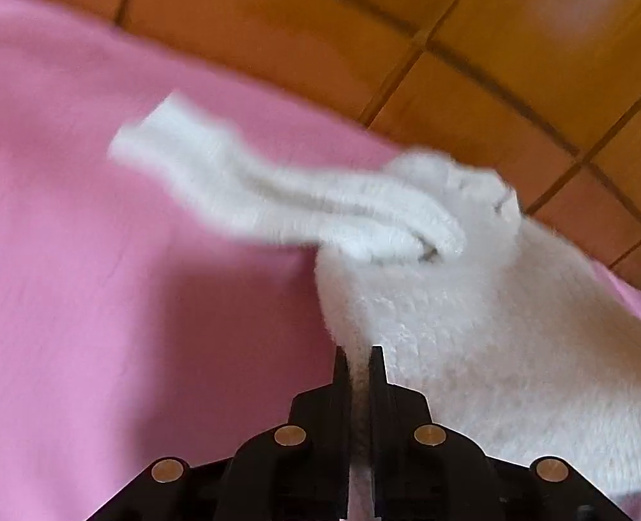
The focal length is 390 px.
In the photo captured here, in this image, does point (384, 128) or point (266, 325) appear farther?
point (384, 128)

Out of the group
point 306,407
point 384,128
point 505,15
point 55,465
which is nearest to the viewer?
point 306,407

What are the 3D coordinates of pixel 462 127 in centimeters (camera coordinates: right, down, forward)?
(20.2, -19.4, 51.9)

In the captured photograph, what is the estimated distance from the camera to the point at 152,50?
38.2cm

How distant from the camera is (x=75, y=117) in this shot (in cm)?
25.4

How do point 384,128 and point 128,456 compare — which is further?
point 384,128

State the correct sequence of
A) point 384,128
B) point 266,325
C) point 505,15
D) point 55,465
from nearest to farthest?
1. point 55,465
2. point 266,325
3. point 505,15
4. point 384,128

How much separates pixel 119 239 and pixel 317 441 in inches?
7.40

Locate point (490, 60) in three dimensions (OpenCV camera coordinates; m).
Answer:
(0.218, -0.265, 0.435)

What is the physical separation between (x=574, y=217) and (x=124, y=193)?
29.87 inches

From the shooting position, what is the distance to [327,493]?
0.222ft

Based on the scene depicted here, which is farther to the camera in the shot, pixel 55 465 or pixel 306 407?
pixel 55 465

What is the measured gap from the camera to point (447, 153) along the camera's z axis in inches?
21.86

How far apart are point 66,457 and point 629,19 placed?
732mm

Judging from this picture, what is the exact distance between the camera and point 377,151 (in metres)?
0.47

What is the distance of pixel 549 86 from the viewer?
45.5 centimetres

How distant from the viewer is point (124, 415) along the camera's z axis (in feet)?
0.53

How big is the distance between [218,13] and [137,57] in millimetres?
109

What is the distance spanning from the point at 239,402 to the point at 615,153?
0.71 m

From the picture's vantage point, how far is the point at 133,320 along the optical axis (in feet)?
0.63

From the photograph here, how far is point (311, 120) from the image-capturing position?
17.58 inches

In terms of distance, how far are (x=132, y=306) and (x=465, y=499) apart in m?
0.19

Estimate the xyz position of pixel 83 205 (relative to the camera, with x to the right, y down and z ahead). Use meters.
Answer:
(-0.151, -0.033, 0.214)
